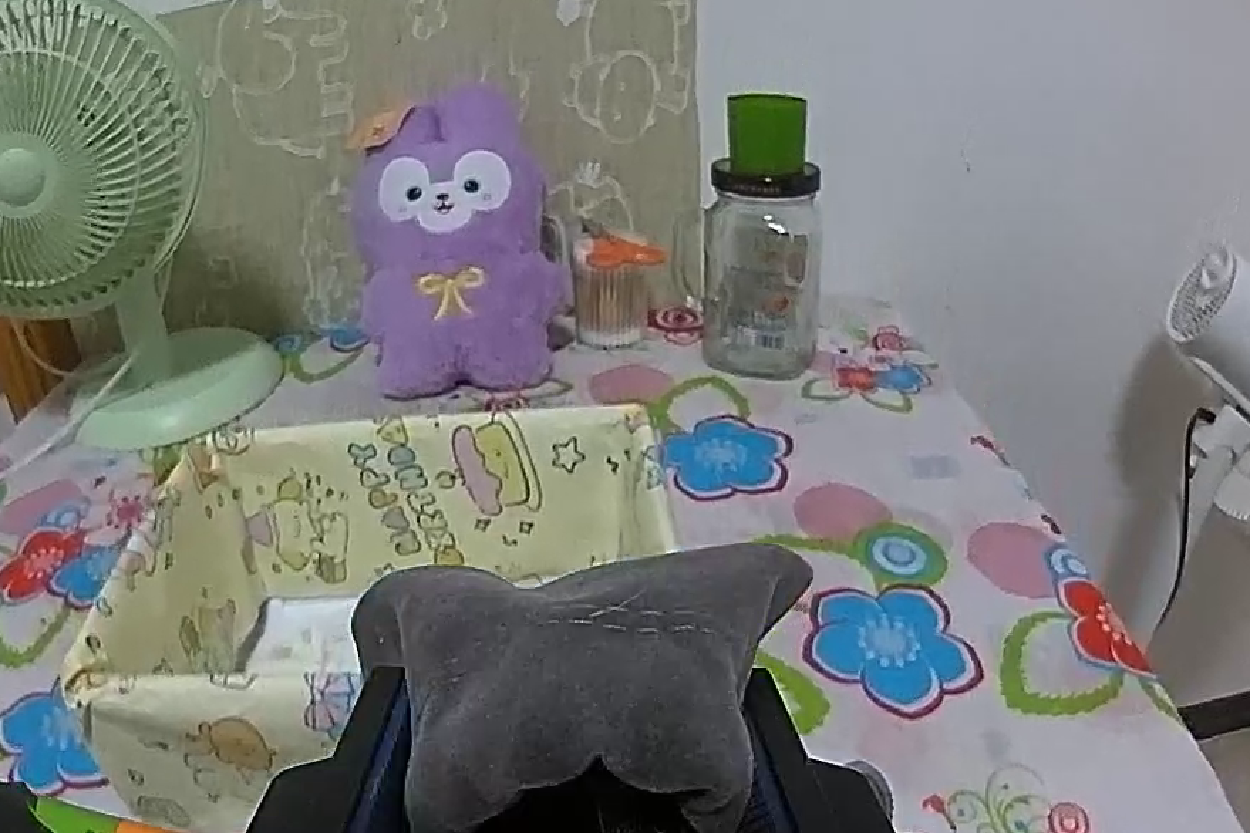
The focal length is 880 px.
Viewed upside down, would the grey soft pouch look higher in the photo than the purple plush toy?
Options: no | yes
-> yes
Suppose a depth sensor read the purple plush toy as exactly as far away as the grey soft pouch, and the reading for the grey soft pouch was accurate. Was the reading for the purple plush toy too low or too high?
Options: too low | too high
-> too low
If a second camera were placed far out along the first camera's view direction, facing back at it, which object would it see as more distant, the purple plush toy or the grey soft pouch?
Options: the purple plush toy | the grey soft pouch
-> the grey soft pouch
